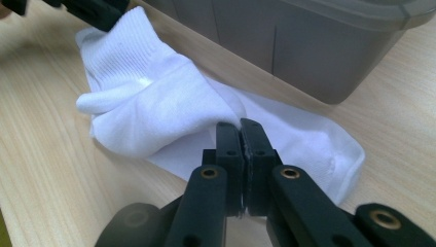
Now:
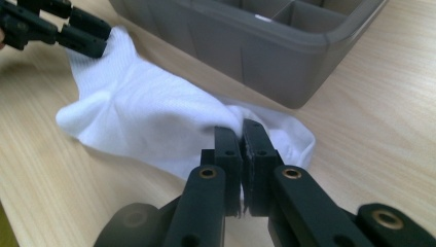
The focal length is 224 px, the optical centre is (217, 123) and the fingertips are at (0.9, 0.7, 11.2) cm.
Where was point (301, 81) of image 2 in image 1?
[350, 70]
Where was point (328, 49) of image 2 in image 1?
[404, 26]
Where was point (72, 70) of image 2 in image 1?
[80, 51]
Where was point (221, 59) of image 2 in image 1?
[248, 43]
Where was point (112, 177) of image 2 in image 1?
[119, 176]
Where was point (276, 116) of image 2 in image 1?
[302, 115]
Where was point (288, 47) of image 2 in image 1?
[343, 25]
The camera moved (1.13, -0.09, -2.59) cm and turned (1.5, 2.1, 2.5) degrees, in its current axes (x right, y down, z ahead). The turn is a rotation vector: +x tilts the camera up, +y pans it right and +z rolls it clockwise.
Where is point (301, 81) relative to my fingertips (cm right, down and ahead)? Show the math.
In image 1: (350, 70)
Lens distortion: small
With the camera's turn undone = (350, 70) rotated by (-1.5, -2.1, -2.5) degrees = (336, 72)
Parallax in x = 336 − 301 = 35 px
Pixels from centre = 336 − 217 = 119 px
Depth = (focal length × move right − pixels from centre × move ahead) / parallax = (224 × 1.13 − 119 × (-2.59)) / 35 = (253.12 − (-308.21)) / 35 = 561.33 / 35 = 16.0 cm
Right of the camera = (x − centre x) × depth / focal length = (301 − 217) × 16.0 / 224 = 6.0 cm
Down from the camera = (y − centre y) × depth / focal length = (81 − 123) × 16.0 / 224 = -3.0 cm
From the fingertips = (right, down, depth) − fingertips = (6.0, -3.0, 16.0) − (0.9, 0.7, 11.2) = (5.1, -3.7, 4.8) cm
Would the fingertips close on that exact spot? no
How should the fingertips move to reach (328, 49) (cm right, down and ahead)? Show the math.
In image 1: (404, 26)
Lens distortion: small
With the camera's turn undone = (404, 26) rotated by (-1.5, -2.1, -2.5) degrees = (384, 28)
Parallax in x = 384 − 328 = 56 px
Pixels from centre = 384 − 217 = 167 px
Depth = (focal length × move right − pixels from centre × move ahead) / parallax = (224 × 1.13 − 167 × (-2.59)) / 56 = (253.12 − (-432.53)) / 56 = 685.65 / 56 = 12.2 cm
Right of the camera = (x − centre x) × depth / focal length = (328 − 217) × 12.2 / 224 = 6.0 cm
Down from the camera = (y − centre y) × depth / focal length = (49 − 123) × 12.2 / 224 = -4.0 cm
From the fingertips = (right, down, depth) − fingertips = (6.0, -4.0, 12.2) − (0.9, 0.7, 11.2) = (5.1, -4.7, 1.0) cm
Would the fingertips close on that exact spot? no
